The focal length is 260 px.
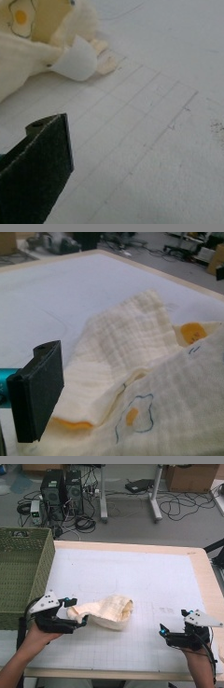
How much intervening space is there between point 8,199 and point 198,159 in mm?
133

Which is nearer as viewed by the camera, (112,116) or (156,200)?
(156,200)

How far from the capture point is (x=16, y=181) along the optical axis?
6.7cm

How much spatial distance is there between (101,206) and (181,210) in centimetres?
4.7

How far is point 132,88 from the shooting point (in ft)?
0.720

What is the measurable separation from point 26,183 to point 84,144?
0.372 feet

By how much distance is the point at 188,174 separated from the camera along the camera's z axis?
0.528ft

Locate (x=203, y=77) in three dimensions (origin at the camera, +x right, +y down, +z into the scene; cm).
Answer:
(8.2, -3.1, 22.2)

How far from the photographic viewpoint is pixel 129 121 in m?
0.195

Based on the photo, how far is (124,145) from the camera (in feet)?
0.593

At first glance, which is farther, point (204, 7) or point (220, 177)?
point (204, 7)

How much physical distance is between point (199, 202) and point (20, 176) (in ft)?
0.378

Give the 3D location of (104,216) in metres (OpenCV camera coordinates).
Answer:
(-0.004, 0.059, 0.149)

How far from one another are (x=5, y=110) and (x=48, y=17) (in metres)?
0.078

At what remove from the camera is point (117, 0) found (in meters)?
0.329

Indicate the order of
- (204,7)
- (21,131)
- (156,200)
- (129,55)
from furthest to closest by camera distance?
(204,7), (129,55), (21,131), (156,200)

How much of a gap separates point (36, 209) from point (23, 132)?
0.129 meters

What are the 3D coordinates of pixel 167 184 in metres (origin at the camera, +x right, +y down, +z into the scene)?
(0.035, 0.045, 0.158)

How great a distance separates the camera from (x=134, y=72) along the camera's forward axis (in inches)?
9.16

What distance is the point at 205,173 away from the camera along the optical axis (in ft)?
0.525

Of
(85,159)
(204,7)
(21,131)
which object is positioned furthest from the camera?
(204,7)

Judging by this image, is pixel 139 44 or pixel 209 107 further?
pixel 139 44

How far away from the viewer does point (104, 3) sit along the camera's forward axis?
32.6 centimetres
